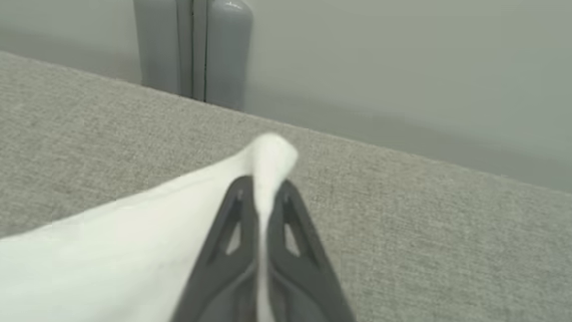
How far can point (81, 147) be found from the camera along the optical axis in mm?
181

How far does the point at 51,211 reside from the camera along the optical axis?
156 mm

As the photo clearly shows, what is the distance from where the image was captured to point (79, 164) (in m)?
0.17

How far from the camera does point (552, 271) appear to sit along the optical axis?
0.608 feet

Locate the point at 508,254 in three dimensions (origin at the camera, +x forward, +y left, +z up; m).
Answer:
(0.187, -0.080, -0.034)

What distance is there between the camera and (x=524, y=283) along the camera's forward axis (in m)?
0.18

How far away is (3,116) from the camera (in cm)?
18.7

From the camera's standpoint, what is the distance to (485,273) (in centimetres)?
17.8

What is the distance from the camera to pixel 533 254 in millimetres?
189

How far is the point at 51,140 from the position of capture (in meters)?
0.18
